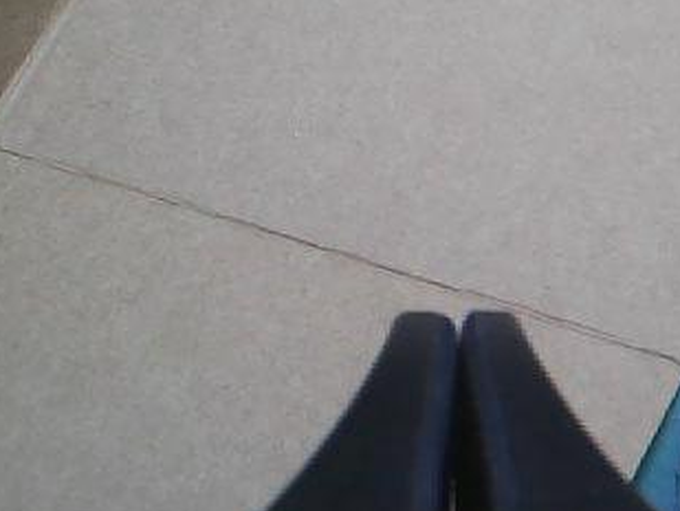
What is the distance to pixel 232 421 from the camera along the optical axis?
27.2cm

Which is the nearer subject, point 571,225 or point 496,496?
point 496,496

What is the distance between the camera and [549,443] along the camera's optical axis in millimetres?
91

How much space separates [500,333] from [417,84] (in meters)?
0.206

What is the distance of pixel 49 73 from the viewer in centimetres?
33.2

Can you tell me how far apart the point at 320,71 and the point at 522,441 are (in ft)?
0.781

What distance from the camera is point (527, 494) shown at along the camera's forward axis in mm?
84

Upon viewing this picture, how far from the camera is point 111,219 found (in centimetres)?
30.3

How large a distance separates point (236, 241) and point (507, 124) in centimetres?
8.1

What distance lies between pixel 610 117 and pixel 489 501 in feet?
0.750

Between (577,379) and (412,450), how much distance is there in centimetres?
18.2

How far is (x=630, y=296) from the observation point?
0.894 ft

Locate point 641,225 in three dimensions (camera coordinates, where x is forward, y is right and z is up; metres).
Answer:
(0.281, 0.079, 0.007)

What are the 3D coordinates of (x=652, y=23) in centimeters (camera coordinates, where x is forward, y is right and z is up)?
(31.0, 9.2, 6.8)

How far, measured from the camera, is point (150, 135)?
315 millimetres

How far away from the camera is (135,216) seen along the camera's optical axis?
0.303 m

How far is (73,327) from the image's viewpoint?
29.0 cm

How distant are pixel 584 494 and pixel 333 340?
0.195m

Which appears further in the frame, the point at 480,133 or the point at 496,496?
the point at 480,133

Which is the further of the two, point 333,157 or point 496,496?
point 333,157

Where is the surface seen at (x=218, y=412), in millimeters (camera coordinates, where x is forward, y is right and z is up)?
(274, -29, -37)
